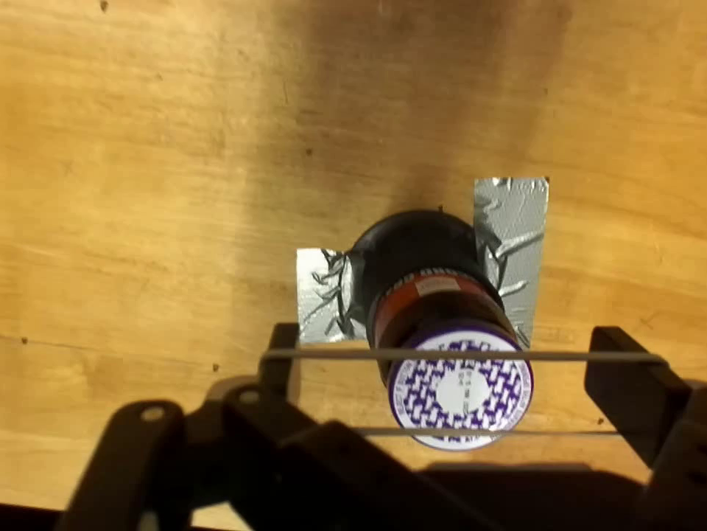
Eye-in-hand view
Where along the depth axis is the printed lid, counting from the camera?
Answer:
23.8 cm
